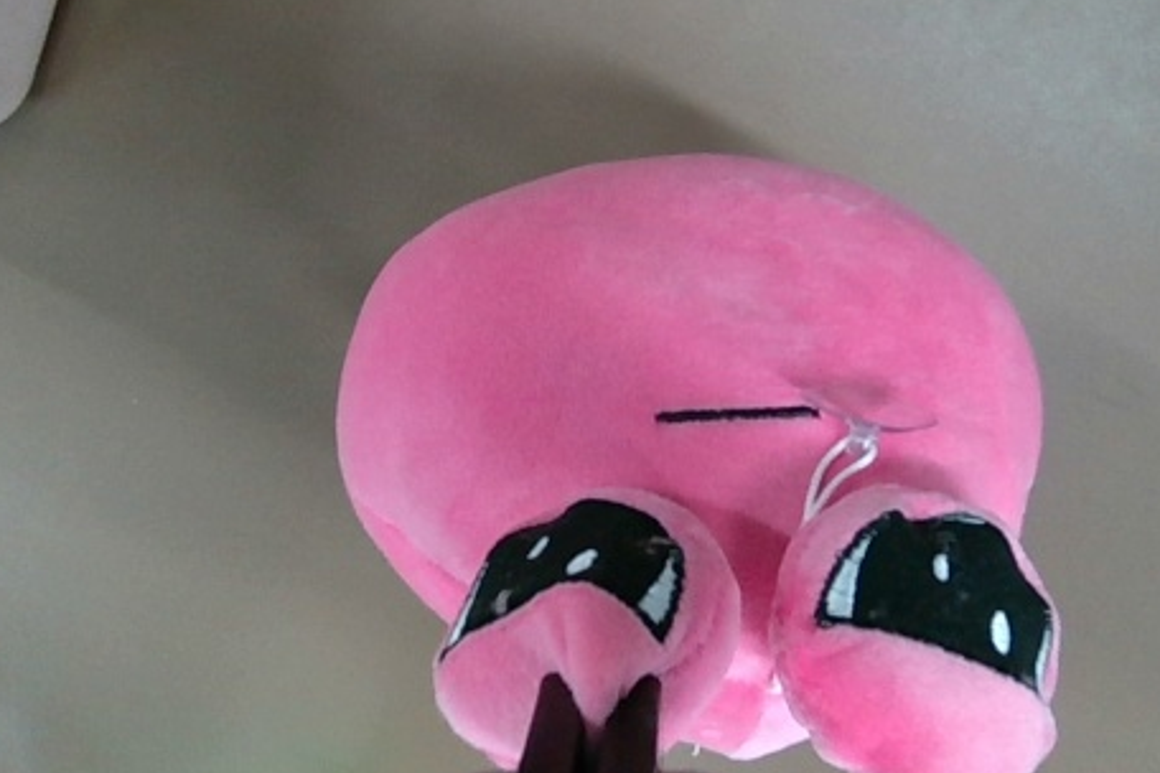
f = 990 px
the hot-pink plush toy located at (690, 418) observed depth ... 9 in
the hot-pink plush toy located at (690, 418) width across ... 7 in
